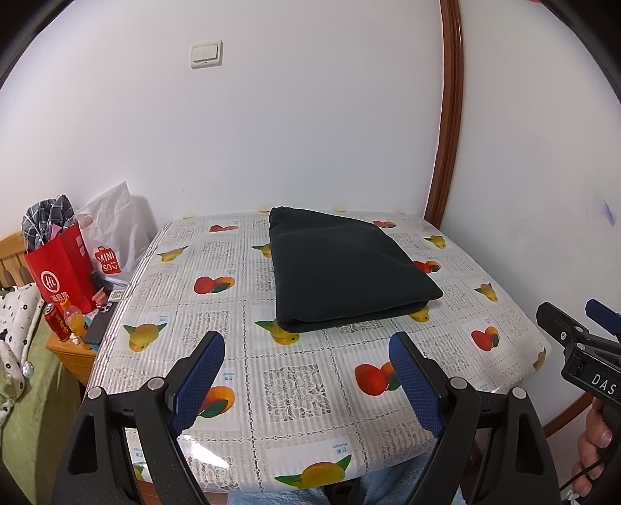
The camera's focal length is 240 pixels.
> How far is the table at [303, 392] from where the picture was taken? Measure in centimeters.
28.2 centimeters
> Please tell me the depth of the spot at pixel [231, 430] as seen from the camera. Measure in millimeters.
228 millimeters
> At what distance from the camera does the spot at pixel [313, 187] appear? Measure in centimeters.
72.8 centimeters
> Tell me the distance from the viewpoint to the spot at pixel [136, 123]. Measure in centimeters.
47.7 centimeters
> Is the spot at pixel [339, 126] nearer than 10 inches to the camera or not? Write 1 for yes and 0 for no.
0
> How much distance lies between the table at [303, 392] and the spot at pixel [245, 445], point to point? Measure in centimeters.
10.3 centimeters
